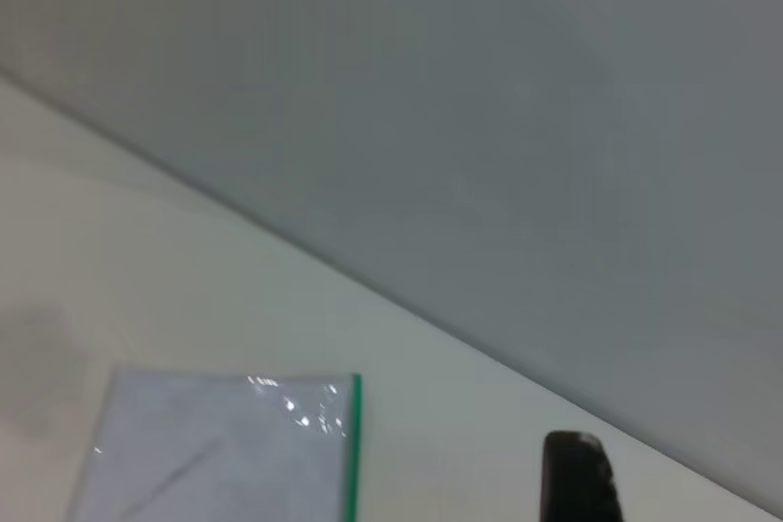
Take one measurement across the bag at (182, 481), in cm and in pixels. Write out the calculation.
Real size ≈ 23.1 cm
Edges: (79, 478), (353, 488)
Size in pixels = √((353 - 79)² + (488 - 478)²) = 274 px
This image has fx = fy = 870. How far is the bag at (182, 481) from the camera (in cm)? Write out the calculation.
Depth = focal length × real size / size in pixels = 870 × 23.1 / 274 = 73.3 cm
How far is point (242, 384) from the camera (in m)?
0.839
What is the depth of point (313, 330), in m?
0.902
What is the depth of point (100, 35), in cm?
89.0
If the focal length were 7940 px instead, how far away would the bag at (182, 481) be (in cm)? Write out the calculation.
Depth = focal length × real size / size in pixels = 7940 × 23.1 / 274 = 669.4 cm
